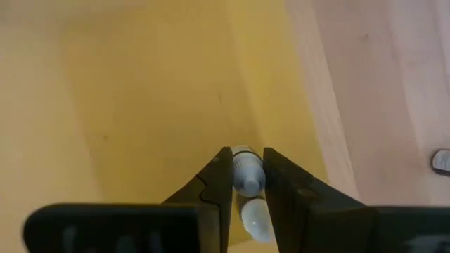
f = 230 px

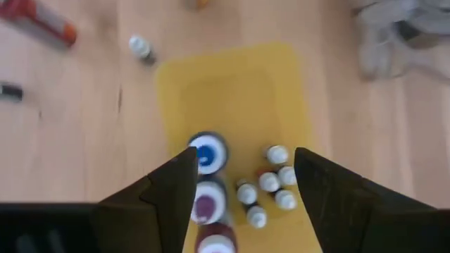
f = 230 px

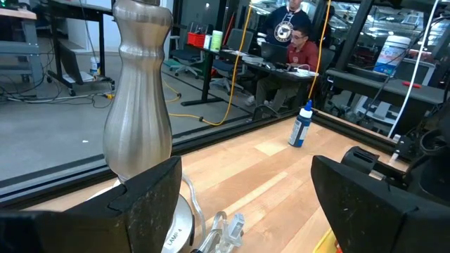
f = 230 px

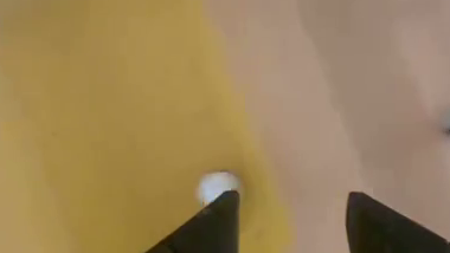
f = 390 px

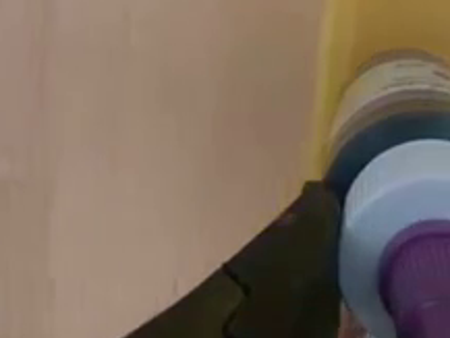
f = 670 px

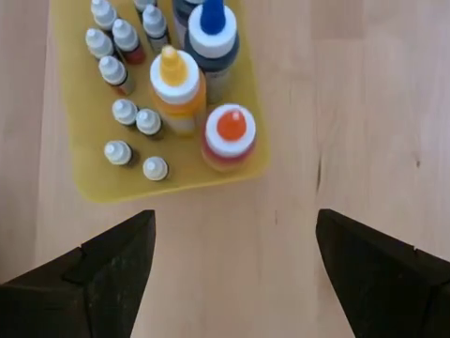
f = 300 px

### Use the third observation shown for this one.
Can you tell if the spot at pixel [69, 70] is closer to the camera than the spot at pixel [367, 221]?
no

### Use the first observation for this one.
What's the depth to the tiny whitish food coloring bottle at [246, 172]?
3.6 inches

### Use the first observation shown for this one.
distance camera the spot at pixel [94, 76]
5.5 inches

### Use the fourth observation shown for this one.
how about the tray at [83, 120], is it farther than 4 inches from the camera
yes

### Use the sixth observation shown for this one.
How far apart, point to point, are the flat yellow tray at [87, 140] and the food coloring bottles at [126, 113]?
2.3 inches

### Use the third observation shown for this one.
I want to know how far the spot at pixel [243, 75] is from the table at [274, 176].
87.4 inches

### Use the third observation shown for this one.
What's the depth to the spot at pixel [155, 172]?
3.4 inches

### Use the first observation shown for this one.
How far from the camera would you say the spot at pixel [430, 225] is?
1.3 inches

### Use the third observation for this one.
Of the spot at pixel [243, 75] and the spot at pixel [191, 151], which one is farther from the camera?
the spot at pixel [243, 75]

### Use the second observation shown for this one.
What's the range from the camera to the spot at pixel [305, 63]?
10.6 inches

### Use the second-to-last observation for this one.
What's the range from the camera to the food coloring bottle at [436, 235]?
3.3 inches

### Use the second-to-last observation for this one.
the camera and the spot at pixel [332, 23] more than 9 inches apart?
no

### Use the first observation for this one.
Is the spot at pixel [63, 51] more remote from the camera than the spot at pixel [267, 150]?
yes

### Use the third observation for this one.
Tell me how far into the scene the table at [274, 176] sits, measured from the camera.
17.1 inches

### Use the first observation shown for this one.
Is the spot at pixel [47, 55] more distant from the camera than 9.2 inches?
no

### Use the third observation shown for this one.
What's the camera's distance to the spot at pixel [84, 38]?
126.4 inches

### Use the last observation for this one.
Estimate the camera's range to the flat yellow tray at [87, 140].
10.0 inches

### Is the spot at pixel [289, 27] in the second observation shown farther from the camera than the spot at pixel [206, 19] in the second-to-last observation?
yes

